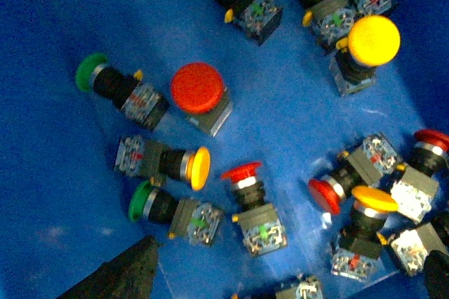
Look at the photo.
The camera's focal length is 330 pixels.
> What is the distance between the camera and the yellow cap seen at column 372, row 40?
~23.5 centimetres
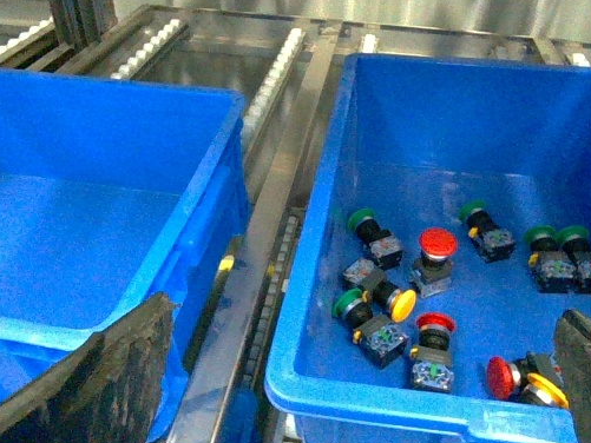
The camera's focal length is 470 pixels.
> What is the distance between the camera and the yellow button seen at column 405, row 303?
~47.9 centimetres
